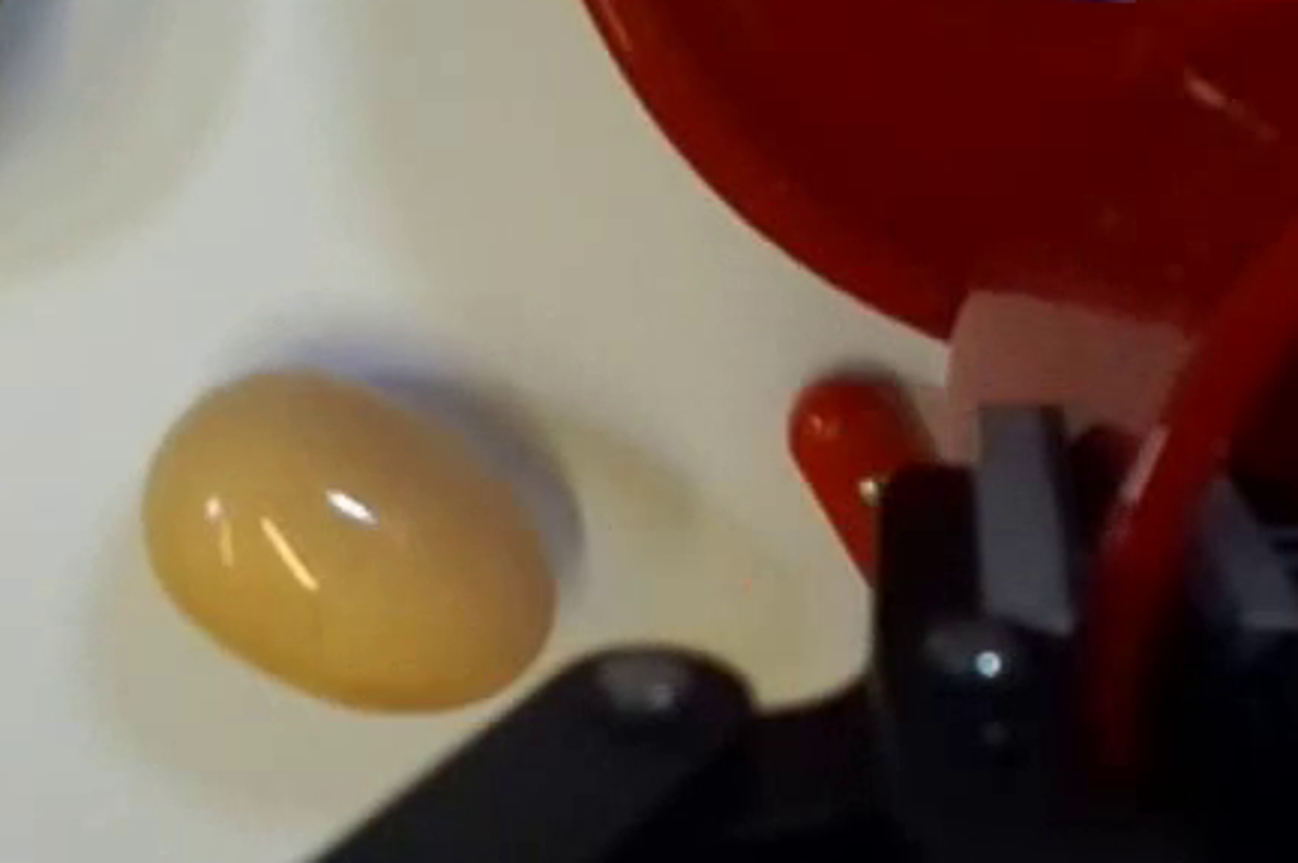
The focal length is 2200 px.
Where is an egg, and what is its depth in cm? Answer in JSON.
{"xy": [331, 519], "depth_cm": 31.0}
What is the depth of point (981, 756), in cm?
11.7
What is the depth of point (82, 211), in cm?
33.8
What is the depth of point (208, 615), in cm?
31.8
